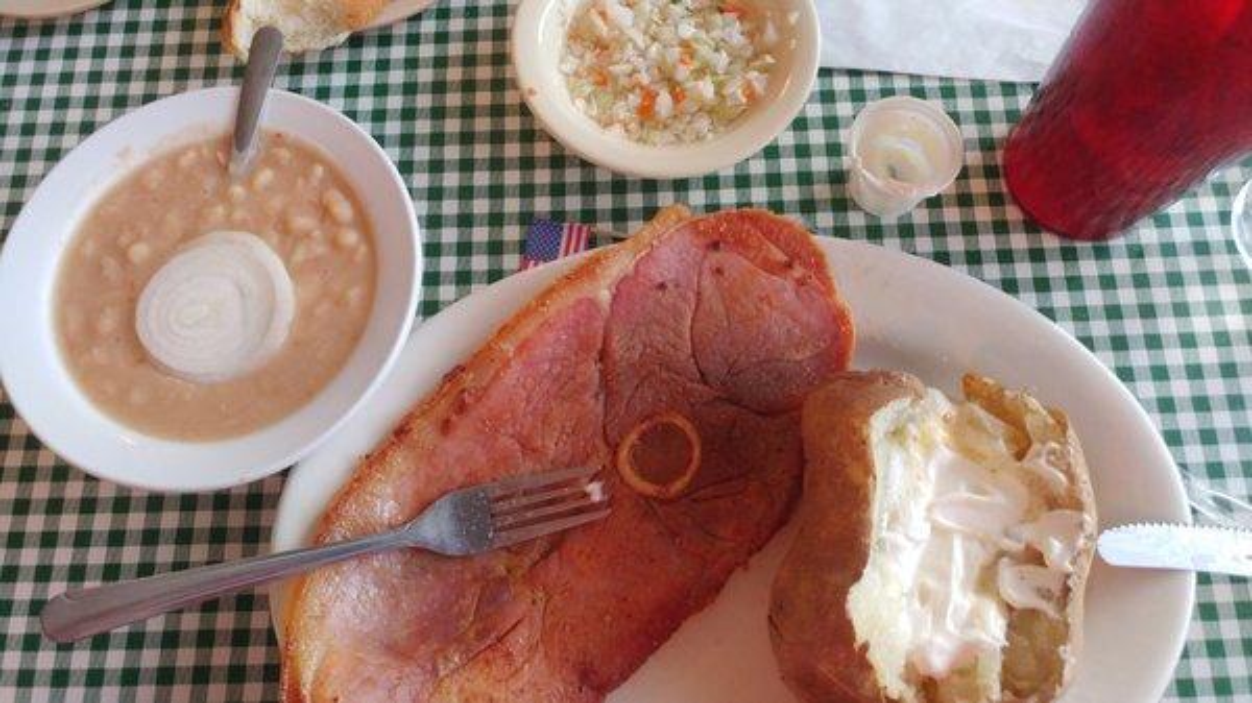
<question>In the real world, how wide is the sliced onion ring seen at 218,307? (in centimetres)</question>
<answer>5.3 centimetres.</answer>
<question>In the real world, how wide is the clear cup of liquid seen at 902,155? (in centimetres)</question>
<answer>4.6 centimetres.</answer>
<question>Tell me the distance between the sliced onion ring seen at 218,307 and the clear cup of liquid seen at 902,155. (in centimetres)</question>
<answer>24.8 centimetres.</answer>
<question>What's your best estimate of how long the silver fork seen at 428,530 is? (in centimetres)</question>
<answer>18.8 centimetres.</answer>
